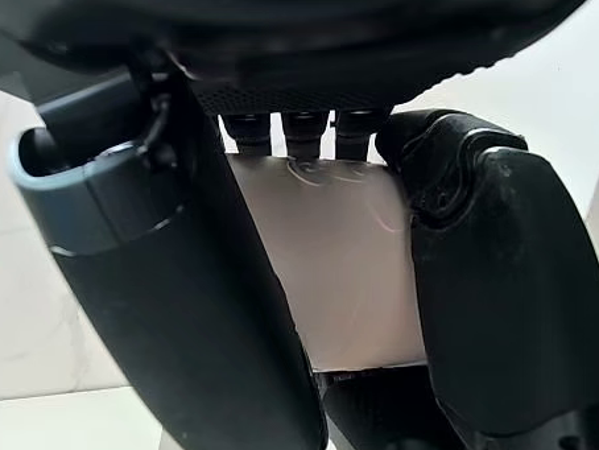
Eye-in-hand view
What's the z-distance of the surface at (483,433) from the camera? around 8.8 cm
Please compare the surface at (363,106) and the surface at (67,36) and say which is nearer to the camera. the surface at (67,36)
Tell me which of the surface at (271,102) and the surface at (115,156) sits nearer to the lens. the surface at (115,156)
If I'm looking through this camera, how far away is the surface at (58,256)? around 5.5 cm
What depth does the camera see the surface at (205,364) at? around 6.8 cm
